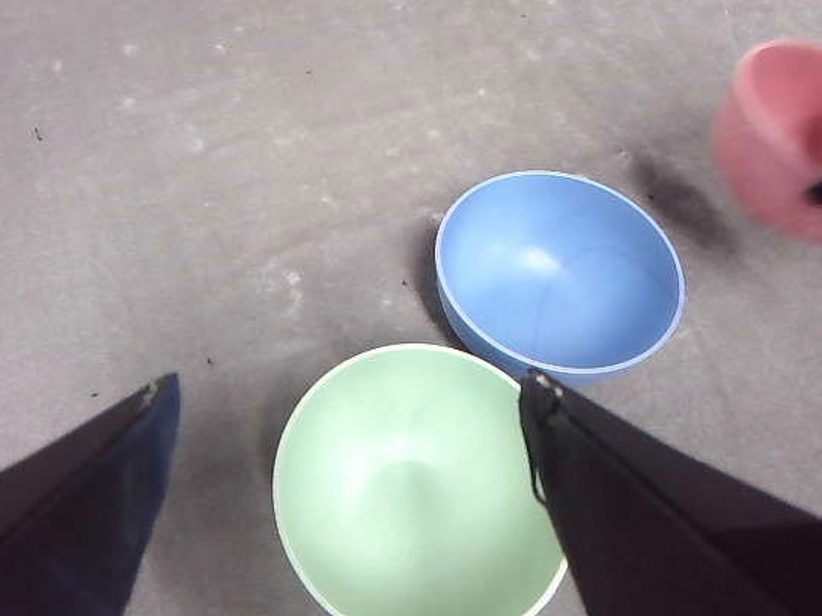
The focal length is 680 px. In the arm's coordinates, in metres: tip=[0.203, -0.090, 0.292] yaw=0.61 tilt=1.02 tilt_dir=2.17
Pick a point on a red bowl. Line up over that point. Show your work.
Red bowl: pixel (770, 142)
Where the gripper would land: below the image
Gap right in the image ~ 0.247 m
Gap up in the image ~ 0.236 m
Image right, in the arm's axes = (cos(yaw), sin(yaw)) = (cos(0.61), sin(0.61)) = (0.820, 0.573)
Image up, in the arm's axes = (-sin(yaw), cos(yaw)) = (-0.573, 0.820)
Move = gap right * image right + gap up * image up = 0.247 * (0.820, 0.573) + 0.236 * (-0.573, 0.820) = (0.067, 0.335) m
Goal = tip + move = (0.203, -0.090) + (0.067, 0.335) = (0.270, 0.245) m
Length of the move = sqrt(0.067**2 + 0.335**2) = 0.342 m
Already lined up (within 0.02 m)? 0.342 >= 0.02, so no
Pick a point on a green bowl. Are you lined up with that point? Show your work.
Green bowl: pixel (407, 488)
Where the gripper would land: below the image
Gap right in the image ~ 0.036 m
Gap up in the image ~ 0.076 m
Image right, in the arm's axes = (cos(yaw), sin(yaw)) = (cos(0.61), sin(0.61)) = (0.820, 0.573)
Image up, in the arm's axes = (-sin(yaw), cos(yaw)) = (-0.573, 0.820)
Move = gap right * image right + gap up * image up = 0.036 * (0.820, 0.573) + 0.076 * (-0.573, 0.820) = (-0.014, 0.083) m
Goal = tip + move = (0.203, -0.090) + (-0.014, 0.083) = (0.189, -0.007) m
Length of the move = sqrt((-0.014)**2 + 0.083**2) = 0.084 m
Lined up (within 0.02 m)? 0.084 >= 0.02, so no
